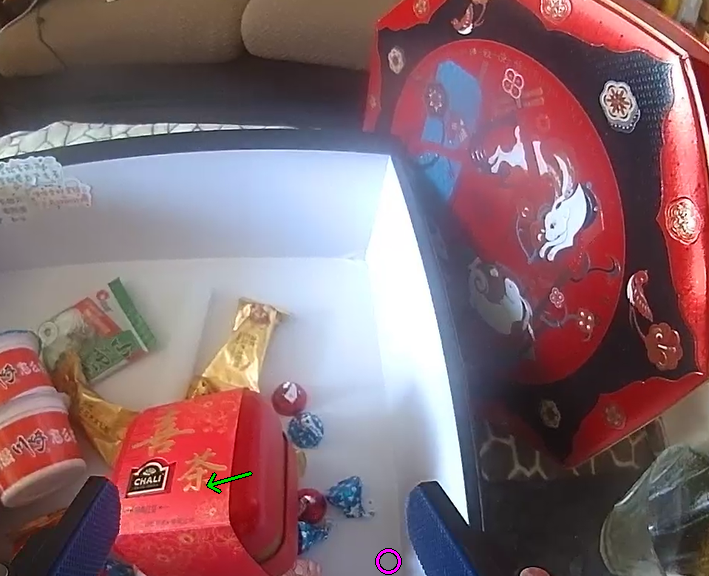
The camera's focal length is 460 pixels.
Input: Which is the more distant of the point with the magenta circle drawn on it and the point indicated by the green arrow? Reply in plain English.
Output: Between the point with the magenta circle drawn on it and the point indicated by the green arrow, the more distant from the lens is the point with the magenta circle drawn on it.
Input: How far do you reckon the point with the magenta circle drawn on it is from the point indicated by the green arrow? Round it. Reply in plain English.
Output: The straight-line distance between the point with the magenta circle drawn on it and the point indicated by the green arrow is 0.14 metres.
